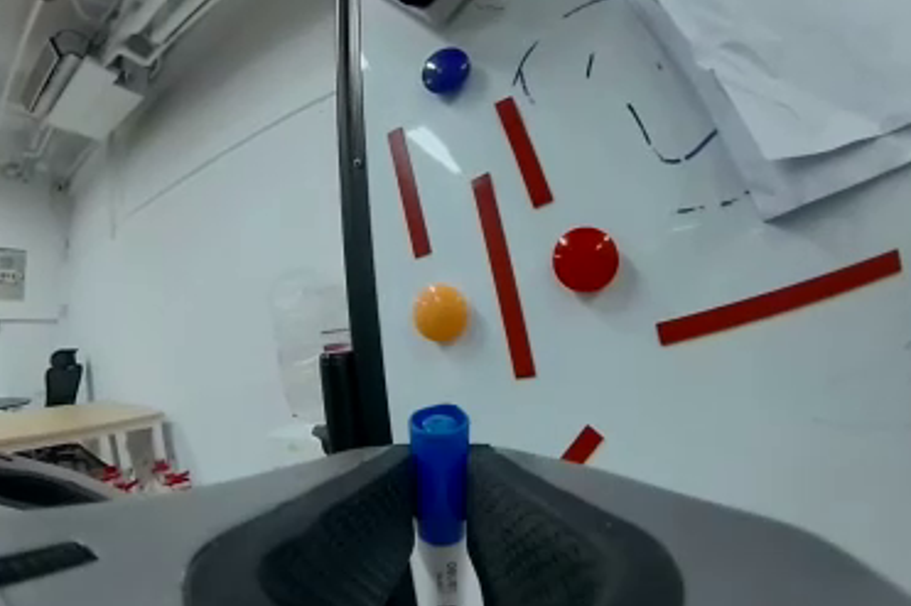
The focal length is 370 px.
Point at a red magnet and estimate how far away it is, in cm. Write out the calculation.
Location: (588, 261)
Edges: (553, 261), (617, 261)
Size in the image = 617 - 553 = 64 px
Actual size ≈ 2.9 cm
Depth = focal length * actual size / size in the image = 370 * 2.9 / 64 = 16.8 cm
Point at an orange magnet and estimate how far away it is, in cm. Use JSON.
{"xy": [440, 312], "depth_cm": 18.4}
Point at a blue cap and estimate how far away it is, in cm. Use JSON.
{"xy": [440, 430], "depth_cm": 10.1}
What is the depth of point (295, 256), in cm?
147.4
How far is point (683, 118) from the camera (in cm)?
15.3
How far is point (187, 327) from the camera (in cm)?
178.9
